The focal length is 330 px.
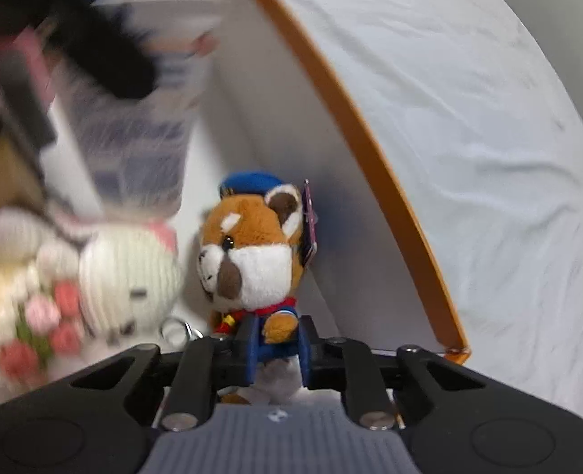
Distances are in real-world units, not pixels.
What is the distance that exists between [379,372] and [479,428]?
0.098 feet

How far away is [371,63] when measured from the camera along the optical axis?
296 millimetres

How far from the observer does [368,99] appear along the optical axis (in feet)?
0.909

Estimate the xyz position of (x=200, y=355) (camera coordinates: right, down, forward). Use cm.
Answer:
(-2.4, 3.1, 8.1)

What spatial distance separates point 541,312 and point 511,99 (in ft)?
0.971

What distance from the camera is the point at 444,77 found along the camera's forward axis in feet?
1.076

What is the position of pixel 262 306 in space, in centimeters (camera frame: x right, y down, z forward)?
(-1.0, 2.5, 11.9)

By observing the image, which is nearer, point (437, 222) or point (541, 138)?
point (437, 222)

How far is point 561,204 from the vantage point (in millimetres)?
338

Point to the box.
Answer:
(330, 91)

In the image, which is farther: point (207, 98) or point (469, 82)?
point (469, 82)

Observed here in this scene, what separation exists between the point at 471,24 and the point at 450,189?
0.379 meters

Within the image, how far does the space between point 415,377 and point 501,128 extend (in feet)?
1.258

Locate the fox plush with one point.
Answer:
(256,252)

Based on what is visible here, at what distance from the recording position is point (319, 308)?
0.203 metres

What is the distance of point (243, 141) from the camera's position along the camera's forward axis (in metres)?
0.215

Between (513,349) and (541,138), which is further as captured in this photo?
(541,138)

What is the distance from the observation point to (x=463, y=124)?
30.9cm

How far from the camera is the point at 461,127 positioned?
12.04 inches
